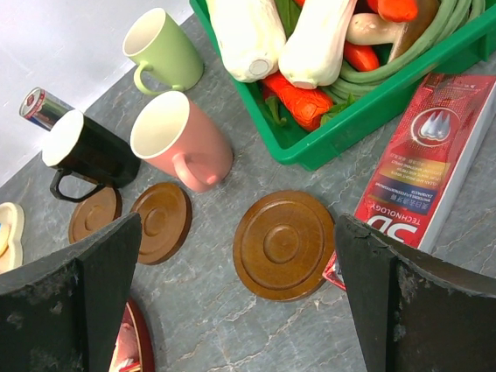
**If a crop mistakenly cut the black mug at (80, 148) out of the photo, which half was kept, left or right?**
right

**To slide the black mug at (80, 148) away from the centre of the photo, which side of it should you push on, right or left?**
right

